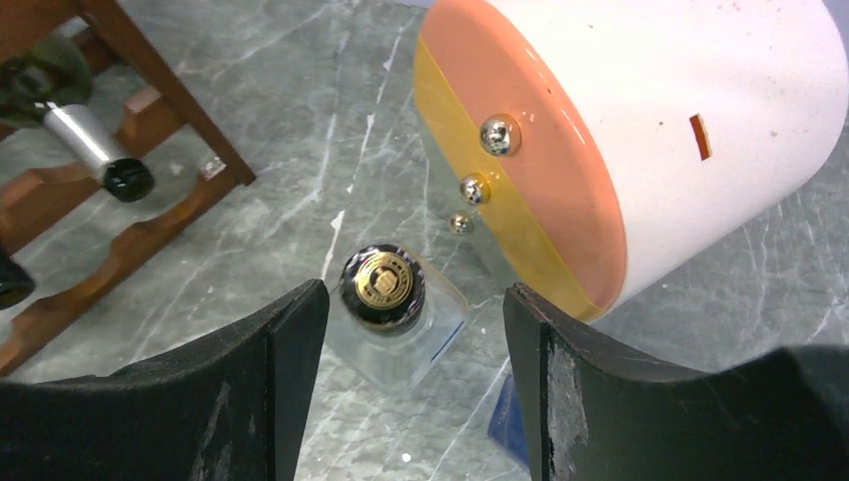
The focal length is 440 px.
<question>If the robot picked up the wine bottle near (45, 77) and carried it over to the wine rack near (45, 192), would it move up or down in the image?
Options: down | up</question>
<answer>down</answer>
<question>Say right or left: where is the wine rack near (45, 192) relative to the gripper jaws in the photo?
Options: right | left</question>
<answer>left</answer>
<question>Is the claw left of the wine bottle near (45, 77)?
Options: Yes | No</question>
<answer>No</answer>
